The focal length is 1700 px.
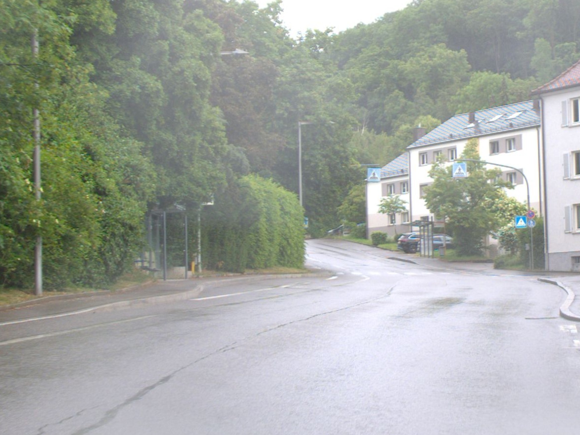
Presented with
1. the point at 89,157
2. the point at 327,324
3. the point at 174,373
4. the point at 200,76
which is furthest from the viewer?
the point at 200,76

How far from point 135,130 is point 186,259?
17012 mm

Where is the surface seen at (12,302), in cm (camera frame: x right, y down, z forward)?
(-480, 147, 2939)

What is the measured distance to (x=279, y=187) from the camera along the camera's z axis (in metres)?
77.0

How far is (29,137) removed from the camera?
31.2 meters

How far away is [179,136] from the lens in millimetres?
42624

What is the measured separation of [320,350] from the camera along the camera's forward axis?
64.0 feet

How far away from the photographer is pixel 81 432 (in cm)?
1200

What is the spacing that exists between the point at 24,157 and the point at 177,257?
30331mm

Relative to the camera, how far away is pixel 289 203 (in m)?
78.6

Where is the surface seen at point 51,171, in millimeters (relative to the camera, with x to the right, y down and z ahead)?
(-4526, -866, 32228)

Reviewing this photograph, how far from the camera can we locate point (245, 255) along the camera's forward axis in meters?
67.9

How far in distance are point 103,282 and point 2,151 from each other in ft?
26.9

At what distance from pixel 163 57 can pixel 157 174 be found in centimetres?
529

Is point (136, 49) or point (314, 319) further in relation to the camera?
point (136, 49)

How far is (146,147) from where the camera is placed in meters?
38.9

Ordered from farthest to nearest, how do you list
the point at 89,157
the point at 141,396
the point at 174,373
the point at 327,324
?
the point at 89,157 → the point at 327,324 → the point at 174,373 → the point at 141,396

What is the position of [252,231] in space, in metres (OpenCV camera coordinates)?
(-1.54, 0.56, 68.89)

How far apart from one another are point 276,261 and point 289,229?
2.37m

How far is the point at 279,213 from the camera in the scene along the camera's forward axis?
76.9 m

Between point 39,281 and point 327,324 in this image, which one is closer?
point 327,324

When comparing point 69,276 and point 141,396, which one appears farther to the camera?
point 69,276

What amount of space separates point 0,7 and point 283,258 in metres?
50.6
